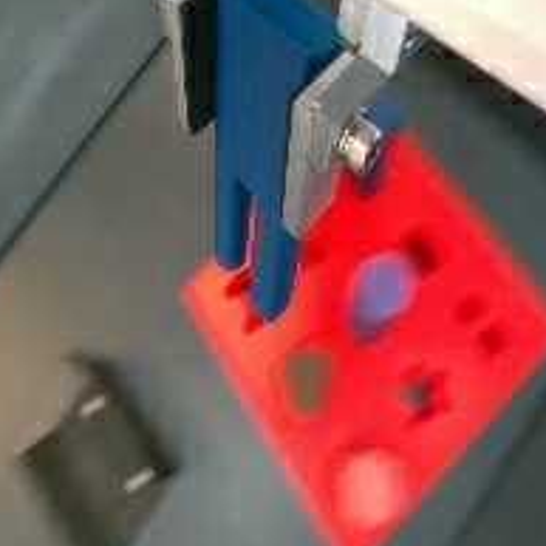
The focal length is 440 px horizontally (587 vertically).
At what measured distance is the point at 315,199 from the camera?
12.6 centimetres

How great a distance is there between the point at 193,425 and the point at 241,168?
33.7 cm

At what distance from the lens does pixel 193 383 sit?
455 millimetres

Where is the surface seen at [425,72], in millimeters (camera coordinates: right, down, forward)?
(165, -165, 487)

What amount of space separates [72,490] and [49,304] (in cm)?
15.6

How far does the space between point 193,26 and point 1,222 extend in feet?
1.528

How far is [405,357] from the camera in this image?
39.3 cm

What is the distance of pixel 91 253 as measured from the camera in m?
0.489

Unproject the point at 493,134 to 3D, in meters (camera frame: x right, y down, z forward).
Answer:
(0.226, -0.108, 0.469)

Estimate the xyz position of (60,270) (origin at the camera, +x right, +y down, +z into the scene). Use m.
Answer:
(-0.245, -0.002, 0.489)

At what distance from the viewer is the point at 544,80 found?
6.4cm

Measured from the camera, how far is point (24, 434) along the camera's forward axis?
461 millimetres

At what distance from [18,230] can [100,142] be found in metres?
0.126

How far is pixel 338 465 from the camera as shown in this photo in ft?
1.253

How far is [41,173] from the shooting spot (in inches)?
19.45

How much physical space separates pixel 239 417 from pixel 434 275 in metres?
0.210

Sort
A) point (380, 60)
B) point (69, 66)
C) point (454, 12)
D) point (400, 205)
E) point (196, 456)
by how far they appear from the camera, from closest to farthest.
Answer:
point (454, 12), point (380, 60), point (400, 205), point (196, 456), point (69, 66)

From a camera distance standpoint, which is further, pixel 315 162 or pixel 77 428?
pixel 77 428

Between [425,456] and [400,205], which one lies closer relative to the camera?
[425,456]

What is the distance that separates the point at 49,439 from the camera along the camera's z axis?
1.460 ft

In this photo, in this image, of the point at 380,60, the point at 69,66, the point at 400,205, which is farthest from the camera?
the point at 69,66

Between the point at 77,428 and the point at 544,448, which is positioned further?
the point at 77,428

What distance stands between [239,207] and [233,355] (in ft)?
0.807
